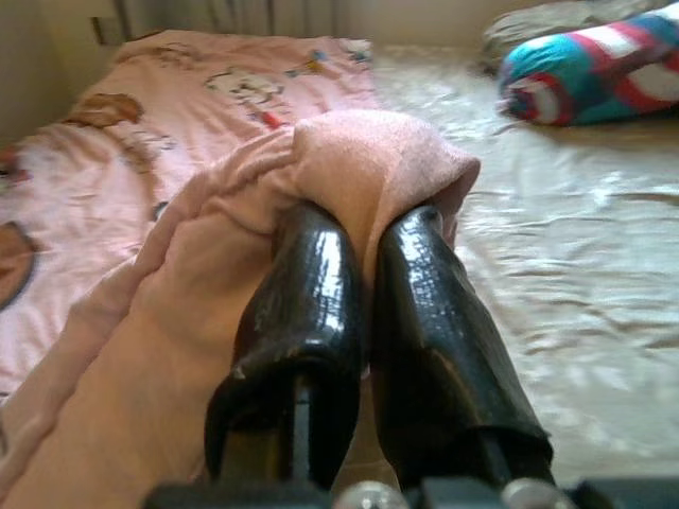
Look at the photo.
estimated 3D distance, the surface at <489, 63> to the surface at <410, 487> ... 136 centimetres
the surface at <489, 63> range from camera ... 122 centimetres
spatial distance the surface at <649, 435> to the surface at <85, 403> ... 54 centimetres
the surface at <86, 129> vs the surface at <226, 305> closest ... the surface at <226, 305>
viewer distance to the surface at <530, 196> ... 79 centimetres
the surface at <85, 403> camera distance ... 12 centimetres
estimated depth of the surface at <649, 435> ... 45 centimetres
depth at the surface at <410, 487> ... 7 centimetres
